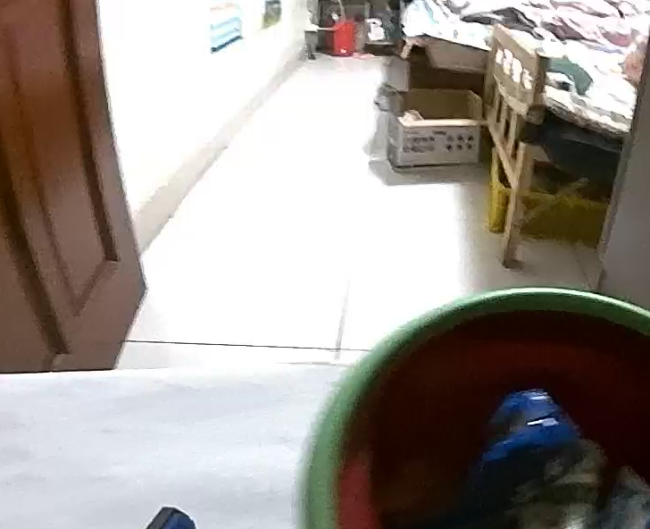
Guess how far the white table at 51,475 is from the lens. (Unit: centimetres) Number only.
31.8
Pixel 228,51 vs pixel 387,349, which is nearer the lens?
pixel 387,349
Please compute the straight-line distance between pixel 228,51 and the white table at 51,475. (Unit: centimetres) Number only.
201.0
